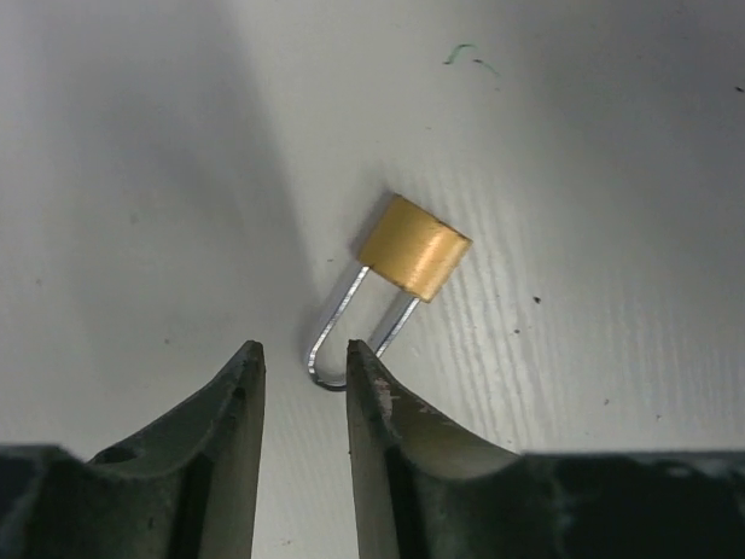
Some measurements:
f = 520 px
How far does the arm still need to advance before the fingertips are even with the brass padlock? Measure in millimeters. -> 38
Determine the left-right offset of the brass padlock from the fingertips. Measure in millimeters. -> right by 36
